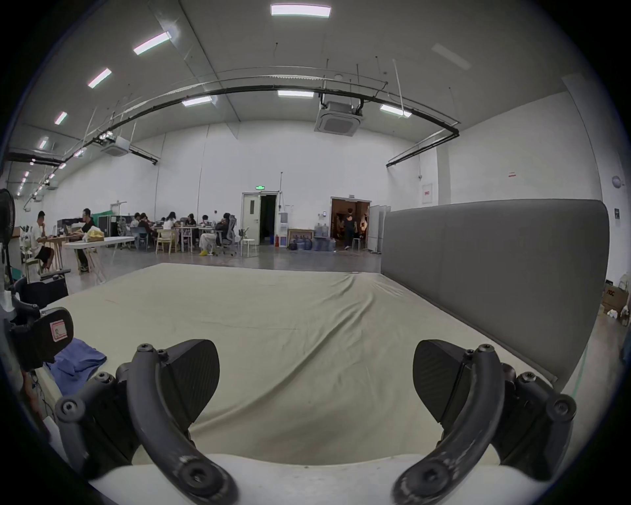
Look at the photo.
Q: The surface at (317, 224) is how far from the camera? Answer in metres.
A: 7.23
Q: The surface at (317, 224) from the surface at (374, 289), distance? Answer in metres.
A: 6.31
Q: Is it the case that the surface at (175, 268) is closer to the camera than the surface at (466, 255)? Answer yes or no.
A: no
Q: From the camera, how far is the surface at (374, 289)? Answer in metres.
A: 1.06
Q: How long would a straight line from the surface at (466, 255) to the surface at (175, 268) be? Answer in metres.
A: 1.86
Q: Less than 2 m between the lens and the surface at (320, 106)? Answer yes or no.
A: no
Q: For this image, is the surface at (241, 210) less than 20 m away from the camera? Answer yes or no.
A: yes
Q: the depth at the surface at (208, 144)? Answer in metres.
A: 6.22
